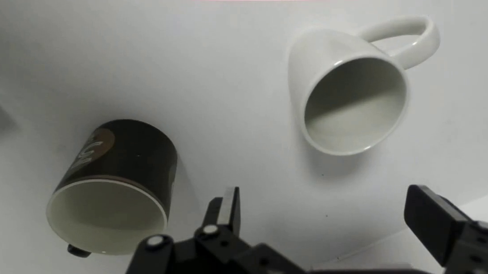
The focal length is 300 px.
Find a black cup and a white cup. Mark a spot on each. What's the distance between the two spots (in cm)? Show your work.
Black cup: at (110, 200), depth ≈ 30.2 cm
White cup: at (347, 80), depth ≈ 24.9 cm
Offset in the image plane ≈ 24.4 cm
Depth offset = 30.2 − 24.9 = 5.3 cm
Total distance = √(offset in the image plane² + depth offset²) = √(24.4² + 5.3²) = 25.0 cm
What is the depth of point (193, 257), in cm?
11.0
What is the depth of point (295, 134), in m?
0.32
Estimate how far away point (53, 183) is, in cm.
32.6
